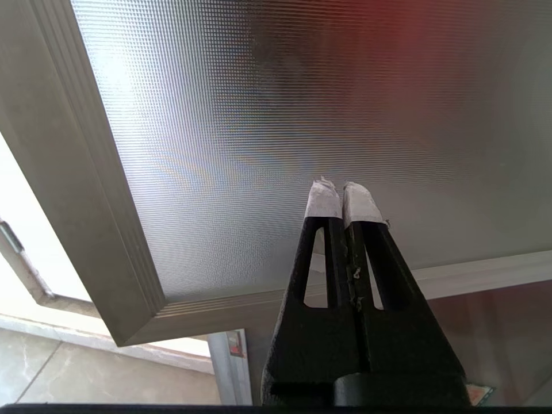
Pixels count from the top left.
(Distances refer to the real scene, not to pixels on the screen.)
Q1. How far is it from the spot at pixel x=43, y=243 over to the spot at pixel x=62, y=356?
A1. Approximately 43.6 centimeters

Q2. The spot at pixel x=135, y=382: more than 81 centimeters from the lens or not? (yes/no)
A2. Yes

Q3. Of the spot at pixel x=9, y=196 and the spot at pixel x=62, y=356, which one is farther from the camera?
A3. The spot at pixel x=62, y=356

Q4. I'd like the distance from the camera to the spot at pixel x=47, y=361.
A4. Approximately 119.9 centimeters

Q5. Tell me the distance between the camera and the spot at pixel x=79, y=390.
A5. Approximately 113.6 centimeters

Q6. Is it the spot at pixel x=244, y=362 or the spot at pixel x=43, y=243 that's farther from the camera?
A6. The spot at pixel x=43, y=243

